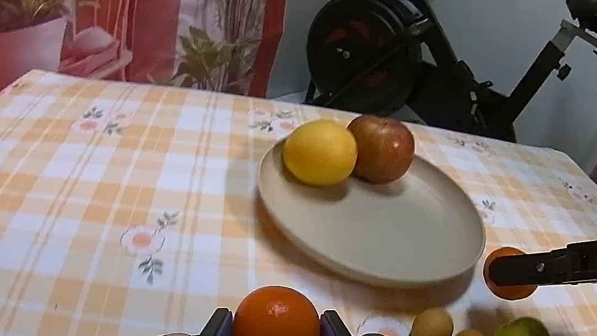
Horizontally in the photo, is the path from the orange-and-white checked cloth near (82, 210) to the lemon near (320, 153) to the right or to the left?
Right
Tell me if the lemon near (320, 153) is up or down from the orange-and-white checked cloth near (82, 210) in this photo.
Up
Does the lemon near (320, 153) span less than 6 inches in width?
Yes
